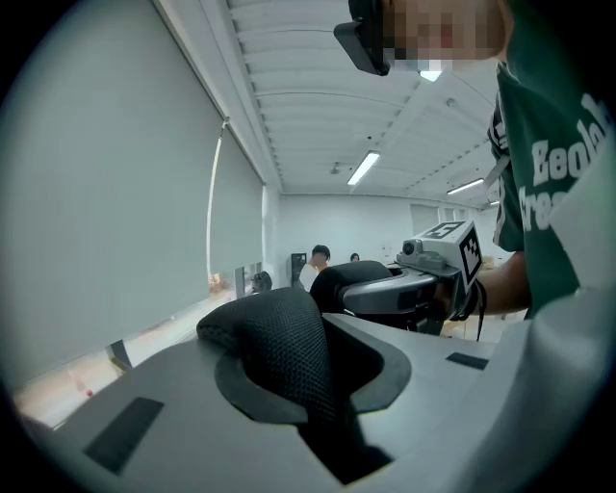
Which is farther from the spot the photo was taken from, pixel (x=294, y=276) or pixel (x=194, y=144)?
pixel (x=294, y=276)
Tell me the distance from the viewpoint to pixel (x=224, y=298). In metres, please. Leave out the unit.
1.45
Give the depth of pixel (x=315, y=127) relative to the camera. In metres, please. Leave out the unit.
2.00
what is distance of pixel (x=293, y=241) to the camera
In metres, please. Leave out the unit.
4.36
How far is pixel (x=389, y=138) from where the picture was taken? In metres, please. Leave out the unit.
1.98
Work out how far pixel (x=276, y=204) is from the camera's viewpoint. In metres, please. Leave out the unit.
3.89
